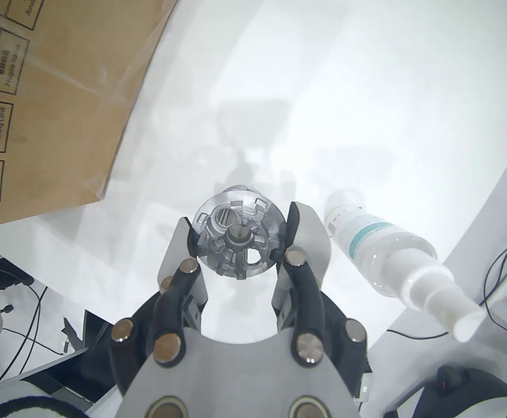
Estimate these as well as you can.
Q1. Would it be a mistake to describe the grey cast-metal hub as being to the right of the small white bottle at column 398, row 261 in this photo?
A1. Yes.

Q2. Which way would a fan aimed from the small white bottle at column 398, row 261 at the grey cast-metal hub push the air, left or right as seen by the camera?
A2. Left.

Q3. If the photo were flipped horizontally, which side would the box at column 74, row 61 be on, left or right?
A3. Right.

